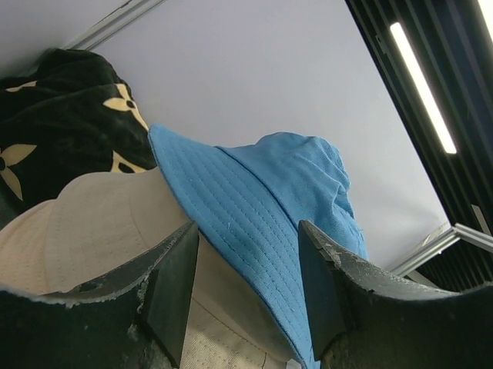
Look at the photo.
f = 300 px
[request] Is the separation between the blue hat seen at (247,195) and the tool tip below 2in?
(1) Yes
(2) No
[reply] 1
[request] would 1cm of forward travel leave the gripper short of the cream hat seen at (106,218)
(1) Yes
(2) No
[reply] 1
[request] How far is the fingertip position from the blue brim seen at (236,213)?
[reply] 0.021m
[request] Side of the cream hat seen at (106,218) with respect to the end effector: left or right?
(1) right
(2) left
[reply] 2
